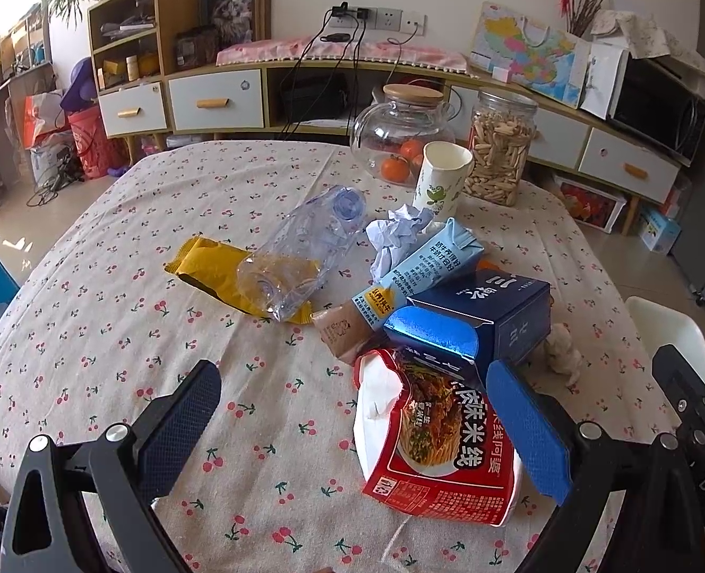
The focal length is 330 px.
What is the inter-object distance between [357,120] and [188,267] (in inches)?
10.46

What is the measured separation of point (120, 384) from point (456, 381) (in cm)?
24.4

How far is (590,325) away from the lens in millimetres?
268

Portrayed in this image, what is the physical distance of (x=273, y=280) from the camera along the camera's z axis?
22.2cm

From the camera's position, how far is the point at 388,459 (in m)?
0.143

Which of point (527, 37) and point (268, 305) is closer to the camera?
point (268, 305)

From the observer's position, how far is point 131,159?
43.83 inches

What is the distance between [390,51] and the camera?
764mm

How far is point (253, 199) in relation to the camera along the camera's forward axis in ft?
1.271

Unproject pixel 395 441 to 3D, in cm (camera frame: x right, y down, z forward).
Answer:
(2.1, 7.6, 14.6)

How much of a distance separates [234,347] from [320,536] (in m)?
0.151

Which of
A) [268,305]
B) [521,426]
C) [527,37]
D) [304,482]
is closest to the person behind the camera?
[521,426]

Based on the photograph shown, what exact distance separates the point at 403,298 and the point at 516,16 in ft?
3.936

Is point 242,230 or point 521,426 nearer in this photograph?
point 521,426

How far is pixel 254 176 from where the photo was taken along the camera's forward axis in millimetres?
429

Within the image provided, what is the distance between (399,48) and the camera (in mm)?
771

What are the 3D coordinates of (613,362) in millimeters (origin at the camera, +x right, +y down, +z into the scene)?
(254, 78, 238)
